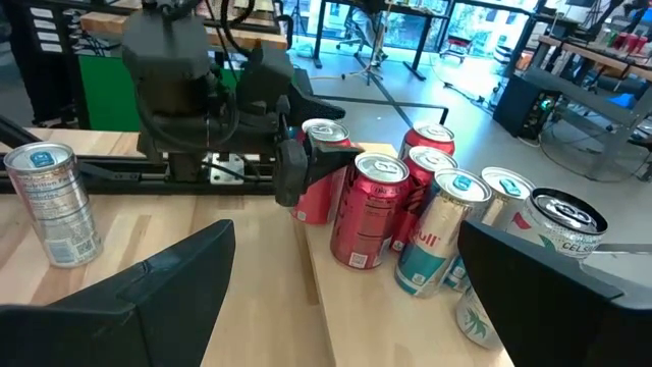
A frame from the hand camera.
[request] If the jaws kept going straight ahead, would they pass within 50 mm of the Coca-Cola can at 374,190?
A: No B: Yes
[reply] A: No
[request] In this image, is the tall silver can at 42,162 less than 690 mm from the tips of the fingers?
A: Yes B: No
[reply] A: Yes
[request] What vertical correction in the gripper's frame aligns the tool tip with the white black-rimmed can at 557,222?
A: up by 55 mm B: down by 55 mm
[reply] B: down by 55 mm
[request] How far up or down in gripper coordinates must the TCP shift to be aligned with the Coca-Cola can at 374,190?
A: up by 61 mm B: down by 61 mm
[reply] B: down by 61 mm
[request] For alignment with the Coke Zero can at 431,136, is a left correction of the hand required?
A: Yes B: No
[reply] B: No
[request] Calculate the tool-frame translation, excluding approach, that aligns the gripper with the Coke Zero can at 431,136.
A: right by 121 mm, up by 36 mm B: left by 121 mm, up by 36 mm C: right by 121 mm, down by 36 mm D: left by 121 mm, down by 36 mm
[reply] C: right by 121 mm, down by 36 mm
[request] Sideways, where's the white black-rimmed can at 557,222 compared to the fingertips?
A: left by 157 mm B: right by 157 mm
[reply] B: right by 157 mm
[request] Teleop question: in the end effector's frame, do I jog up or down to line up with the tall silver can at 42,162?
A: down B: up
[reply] A: down
